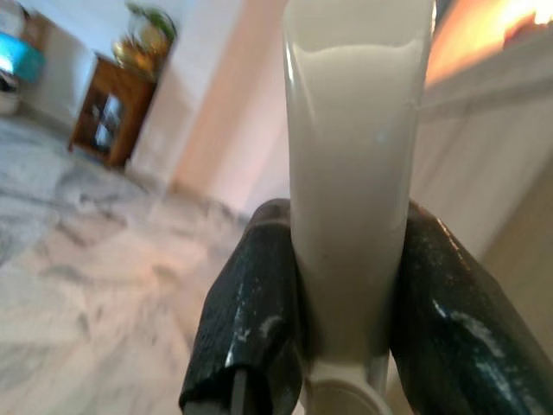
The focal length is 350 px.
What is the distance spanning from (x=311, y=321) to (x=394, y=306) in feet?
0.052

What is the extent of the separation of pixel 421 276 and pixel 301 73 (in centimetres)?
4.0

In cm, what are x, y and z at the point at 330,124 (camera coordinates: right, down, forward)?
(0.9, -1.4, 6.0)

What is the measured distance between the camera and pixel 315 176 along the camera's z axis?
0.200ft

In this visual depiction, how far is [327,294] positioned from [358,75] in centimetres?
3.9

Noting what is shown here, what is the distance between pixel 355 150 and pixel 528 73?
1.058 metres

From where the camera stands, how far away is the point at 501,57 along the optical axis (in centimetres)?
97.5

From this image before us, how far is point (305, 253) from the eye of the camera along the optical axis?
0.064m

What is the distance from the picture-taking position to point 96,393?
92.3 cm

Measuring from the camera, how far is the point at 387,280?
0.060 meters

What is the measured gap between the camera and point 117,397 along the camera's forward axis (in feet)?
3.076

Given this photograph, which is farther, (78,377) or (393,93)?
(78,377)

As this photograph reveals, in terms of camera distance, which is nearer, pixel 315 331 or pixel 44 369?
pixel 315 331

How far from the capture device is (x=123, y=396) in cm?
94.7

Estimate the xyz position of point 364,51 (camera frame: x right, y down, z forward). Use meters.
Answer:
(0.015, -0.026, 0.060)

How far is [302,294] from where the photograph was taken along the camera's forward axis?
6.7 centimetres

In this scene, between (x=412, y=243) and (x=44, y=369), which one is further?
(x=44, y=369)

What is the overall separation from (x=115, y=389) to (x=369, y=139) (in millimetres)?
1131

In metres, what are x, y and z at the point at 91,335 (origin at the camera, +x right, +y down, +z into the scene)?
(-0.578, 0.405, 1.082)

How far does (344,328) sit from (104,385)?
3.652ft

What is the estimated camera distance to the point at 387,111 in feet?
0.188
